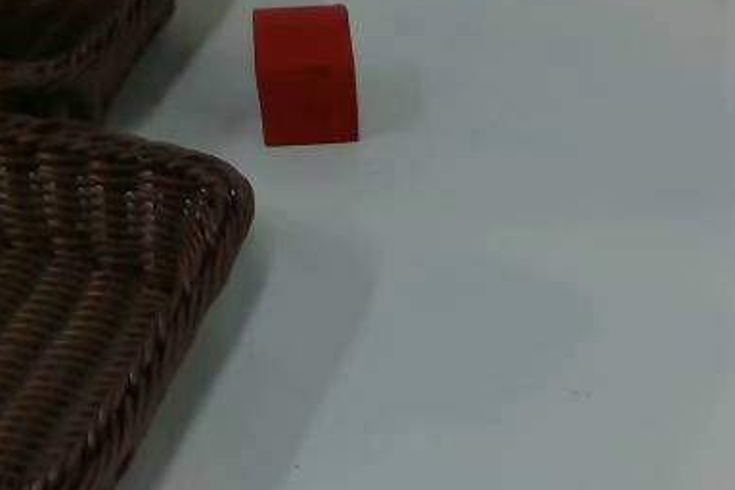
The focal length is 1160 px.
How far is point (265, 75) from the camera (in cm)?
56.2
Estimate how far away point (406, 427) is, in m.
0.48
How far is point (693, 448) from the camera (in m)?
0.47
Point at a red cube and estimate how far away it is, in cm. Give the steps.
Pixel: (307, 71)
Edges: (303, 6), (309, 143)
Size in the image = √((309 − 303)² + (143 − 6)²) = 137 px
Physical size ≈ 6.7 cm
Distance from the camera = focal length × physical size / size in the image = 1160 × 6.7 / 137 = 56.7 cm
